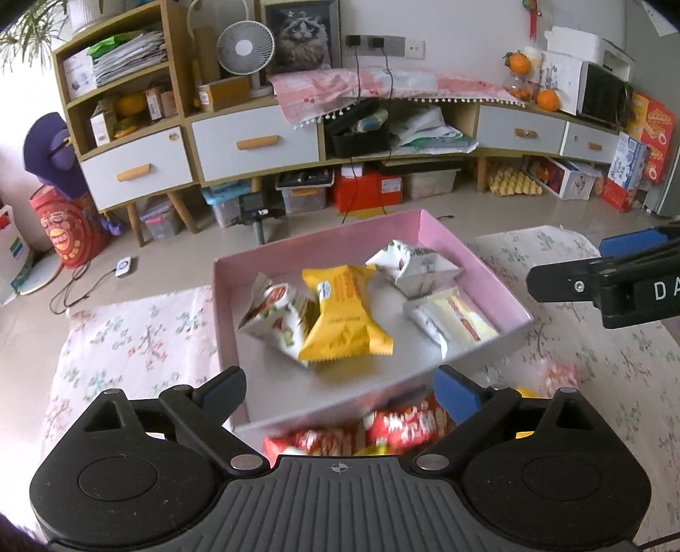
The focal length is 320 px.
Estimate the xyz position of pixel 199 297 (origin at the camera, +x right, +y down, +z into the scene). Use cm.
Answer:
(-16.0, 0.6, 33.4)

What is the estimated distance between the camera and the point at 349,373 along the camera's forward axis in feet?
0.85

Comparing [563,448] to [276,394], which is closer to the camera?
[563,448]

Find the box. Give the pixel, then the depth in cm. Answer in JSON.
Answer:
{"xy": [323, 238], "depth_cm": 34.2}

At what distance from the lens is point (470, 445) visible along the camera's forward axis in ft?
0.21

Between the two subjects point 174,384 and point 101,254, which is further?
point 101,254

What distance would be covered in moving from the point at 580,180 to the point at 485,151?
1.945 feet

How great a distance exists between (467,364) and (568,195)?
4.629 ft

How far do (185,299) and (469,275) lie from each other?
311mm

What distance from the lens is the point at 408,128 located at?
0.93 m

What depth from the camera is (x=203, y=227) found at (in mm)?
1021

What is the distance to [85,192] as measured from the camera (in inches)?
31.51

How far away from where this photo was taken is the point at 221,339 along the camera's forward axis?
0.24m

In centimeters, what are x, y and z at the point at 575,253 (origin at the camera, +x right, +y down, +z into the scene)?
(35.0, -5.8, 37.5)

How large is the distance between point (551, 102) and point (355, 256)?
124.3cm

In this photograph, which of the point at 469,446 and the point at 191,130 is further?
the point at 191,130

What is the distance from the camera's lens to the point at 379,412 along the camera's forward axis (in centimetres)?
21.4

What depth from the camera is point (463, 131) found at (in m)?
0.96

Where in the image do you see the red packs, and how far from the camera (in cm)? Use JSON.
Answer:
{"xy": [383, 429], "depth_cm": 20.5}
